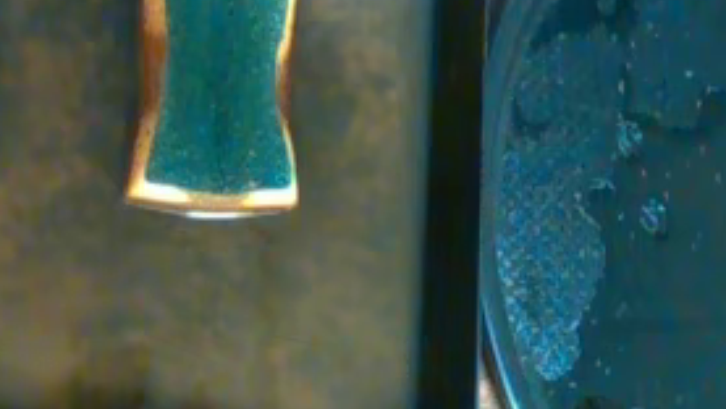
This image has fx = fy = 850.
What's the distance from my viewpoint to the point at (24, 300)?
Roughly 270 millimeters

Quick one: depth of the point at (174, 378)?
Roughly 280 millimeters

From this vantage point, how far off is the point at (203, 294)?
Roughly 288 millimeters

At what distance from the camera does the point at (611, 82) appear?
Roughly 350 millimeters

